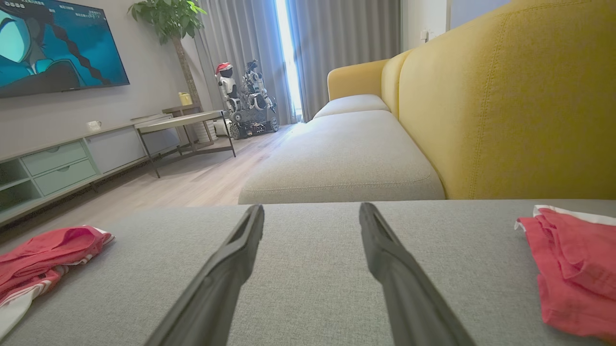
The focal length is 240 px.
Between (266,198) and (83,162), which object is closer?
(266,198)

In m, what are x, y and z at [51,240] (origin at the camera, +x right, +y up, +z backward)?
(-0.417, -0.077, -0.365)

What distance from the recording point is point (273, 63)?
137.98 inches

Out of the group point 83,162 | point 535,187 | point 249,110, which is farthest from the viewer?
point 249,110

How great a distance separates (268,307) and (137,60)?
3.48 metres

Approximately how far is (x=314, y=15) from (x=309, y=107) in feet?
3.93

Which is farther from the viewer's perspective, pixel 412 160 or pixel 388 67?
pixel 388 67

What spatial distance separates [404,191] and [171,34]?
3632 millimetres

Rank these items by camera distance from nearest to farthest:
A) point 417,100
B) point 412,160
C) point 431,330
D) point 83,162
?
point 431,330 → point 412,160 → point 417,100 → point 83,162

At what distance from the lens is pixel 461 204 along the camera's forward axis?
1.224 feet

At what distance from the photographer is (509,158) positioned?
1.461ft

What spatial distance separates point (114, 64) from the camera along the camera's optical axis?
2319 millimetres

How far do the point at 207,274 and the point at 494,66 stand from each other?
550mm

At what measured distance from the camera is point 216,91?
12.405ft

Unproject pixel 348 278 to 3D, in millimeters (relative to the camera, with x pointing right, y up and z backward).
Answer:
(43, -93, -254)

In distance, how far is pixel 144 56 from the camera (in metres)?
2.73

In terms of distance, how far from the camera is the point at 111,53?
2.30 meters

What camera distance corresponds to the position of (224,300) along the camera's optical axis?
0.07 metres

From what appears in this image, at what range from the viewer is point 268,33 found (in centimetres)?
335.3

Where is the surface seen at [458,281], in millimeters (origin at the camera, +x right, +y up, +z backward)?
(147, -87, -229)

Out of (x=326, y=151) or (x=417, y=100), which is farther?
(x=417, y=100)

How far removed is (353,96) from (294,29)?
5.533 ft

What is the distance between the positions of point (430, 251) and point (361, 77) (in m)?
2.69
